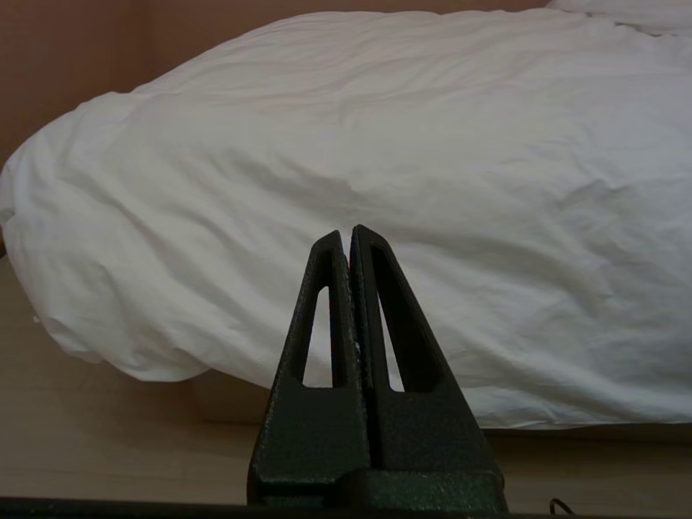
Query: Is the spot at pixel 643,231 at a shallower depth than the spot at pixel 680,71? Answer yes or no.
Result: Yes
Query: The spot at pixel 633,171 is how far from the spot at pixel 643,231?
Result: 0.070 m
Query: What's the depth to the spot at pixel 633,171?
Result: 0.566 m
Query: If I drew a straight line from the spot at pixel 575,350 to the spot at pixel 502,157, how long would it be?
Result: 0.250 m
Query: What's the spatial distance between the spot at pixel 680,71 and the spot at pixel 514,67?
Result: 0.252 m
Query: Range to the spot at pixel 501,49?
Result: 0.998 m
